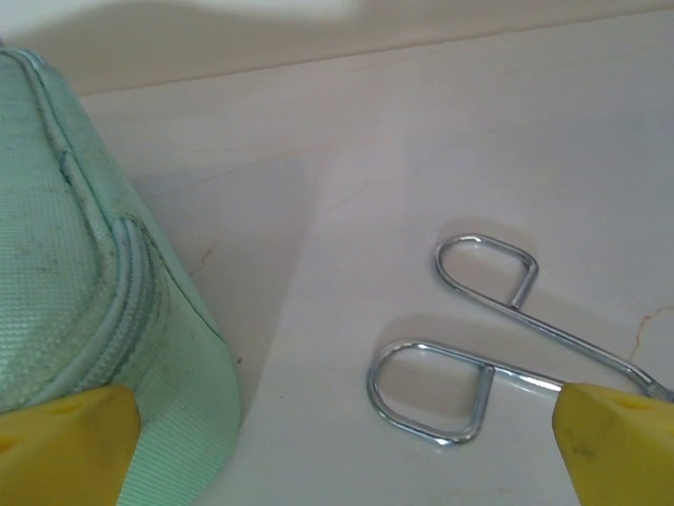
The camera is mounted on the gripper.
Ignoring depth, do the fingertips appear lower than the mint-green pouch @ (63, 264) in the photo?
yes
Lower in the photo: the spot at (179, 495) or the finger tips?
the spot at (179, 495)
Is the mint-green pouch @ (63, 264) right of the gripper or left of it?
left
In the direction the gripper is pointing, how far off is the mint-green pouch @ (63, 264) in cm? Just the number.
2.5
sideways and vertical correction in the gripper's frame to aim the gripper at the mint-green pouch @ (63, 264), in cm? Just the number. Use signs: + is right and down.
(-7.3, -2.3)
